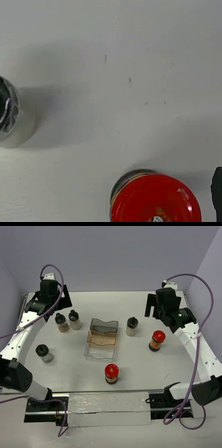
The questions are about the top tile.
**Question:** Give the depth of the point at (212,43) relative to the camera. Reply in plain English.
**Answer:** The point at (212,43) is at a depth of 432 millimetres.

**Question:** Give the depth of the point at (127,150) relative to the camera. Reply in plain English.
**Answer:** The point at (127,150) is at a depth of 420 millimetres.

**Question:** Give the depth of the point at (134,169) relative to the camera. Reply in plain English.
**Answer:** The point at (134,169) is at a depth of 418 millimetres.

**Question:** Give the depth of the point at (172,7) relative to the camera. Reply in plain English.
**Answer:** The point at (172,7) is at a depth of 437 millimetres.

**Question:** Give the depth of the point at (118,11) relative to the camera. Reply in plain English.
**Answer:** The point at (118,11) is at a depth of 436 millimetres.

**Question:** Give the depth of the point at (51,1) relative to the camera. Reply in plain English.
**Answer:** The point at (51,1) is at a depth of 438 millimetres.

